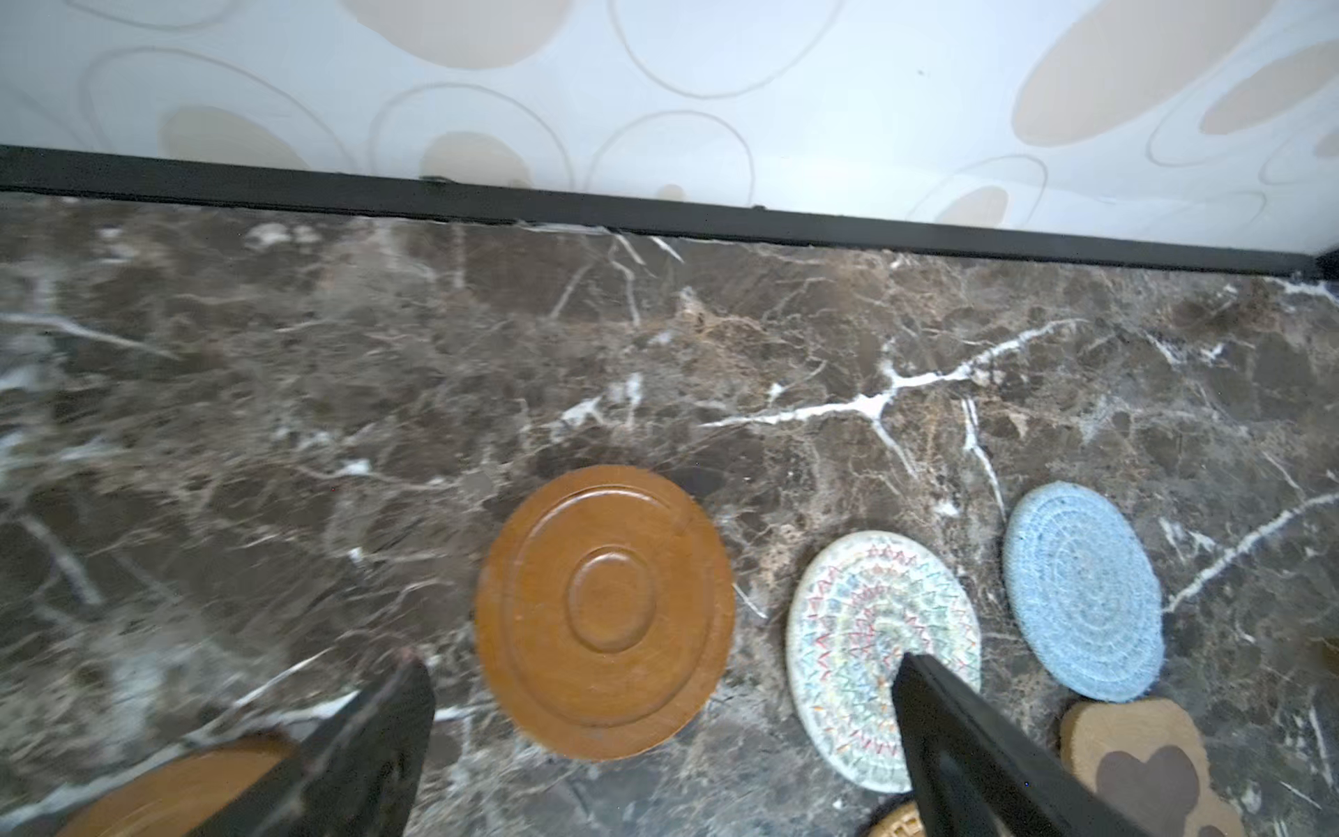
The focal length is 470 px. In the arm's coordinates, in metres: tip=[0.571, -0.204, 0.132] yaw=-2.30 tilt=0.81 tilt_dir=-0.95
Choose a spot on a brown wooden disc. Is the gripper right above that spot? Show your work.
Brown wooden disc: at (607, 585)
Where the gripper would land: (598, 634)
Offset right in the image ≈ 0.004 m
Offset up in the image ≈ 0.018 m
Image right, in the arm's axes = (cos(yaw), sin(yaw)) = (cos(-2.30), sin(-2.30)) = (-0.666, -0.746)
Image up, in the arm's axes = (-sin(yaw), cos(yaw)) = (0.746, -0.666)
Move = offset right × image right + offset up × image up = 0.004 × (-0.666, -0.746) + 0.018 × (0.746, -0.666) = (0.011, -0.015) m
New position = tip + move = (0.571, -0.204) + (0.011, -0.015) = (0.582, -0.219) m
Distance to move = √(0.011² + (-0.015)²) = 0.019 m
Lined up (within 0.02 m)? 0.019 < 0.02, so yes
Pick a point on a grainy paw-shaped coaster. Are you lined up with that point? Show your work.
Grainy paw-shaped coaster: at (1132, 748)
Where the gripper would land: (598, 634)
Offset right in the image ≈ 0.279 m
Offset up in the image ≈ -0.057 m
Image right, in the arm's axes = (cos(yaw), sin(yaw)) = (cos(-2.30), sin(-2.30)) = (-0.666, -0.746)
Image up, in the arm's axes = (-sin(yaw), cos(yaw)) = (0.746, -0.666)
Move = offset right × image right + offset up × image up = 0.279 × (-0.666, -0.746) + (-0.057) × (0.746, -0.666) = (-0.228, -0.170) m
New position = tip + move = (0.571, -0.204) + (-0.228, -0.170) = (0.343, -0.374) m
Distance to move = √((-0.228)² + (-0.170)²) = 0.284 m
Lined up (within 0.02 m)? 0.284 ≥ 0.02, so no
